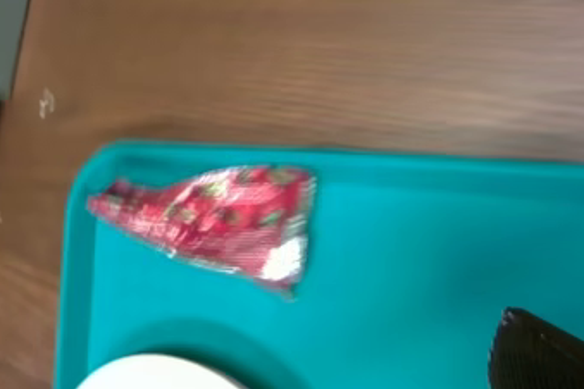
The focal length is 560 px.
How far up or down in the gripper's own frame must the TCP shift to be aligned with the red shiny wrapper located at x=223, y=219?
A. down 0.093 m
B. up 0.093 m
A
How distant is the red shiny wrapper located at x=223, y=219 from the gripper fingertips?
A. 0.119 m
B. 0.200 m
B
